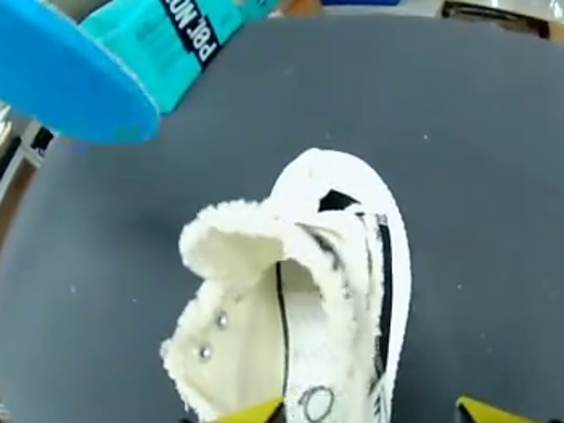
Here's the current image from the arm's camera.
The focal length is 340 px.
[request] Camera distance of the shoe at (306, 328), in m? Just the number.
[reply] 0.207
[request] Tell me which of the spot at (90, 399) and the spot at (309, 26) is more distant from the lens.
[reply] spot at (309, 26)
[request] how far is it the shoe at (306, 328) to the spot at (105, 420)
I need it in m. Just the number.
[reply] 0.227
